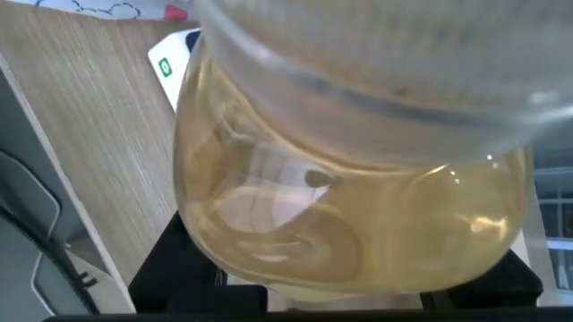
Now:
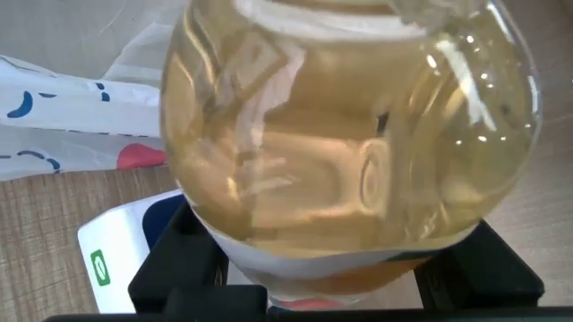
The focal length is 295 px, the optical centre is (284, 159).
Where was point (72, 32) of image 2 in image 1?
out of view
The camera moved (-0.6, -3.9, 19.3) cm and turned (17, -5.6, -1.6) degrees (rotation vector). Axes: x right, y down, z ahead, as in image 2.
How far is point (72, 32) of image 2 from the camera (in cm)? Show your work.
Match in image 1: out of view, so can't triangulate
Depth ≈ 18.1 cm
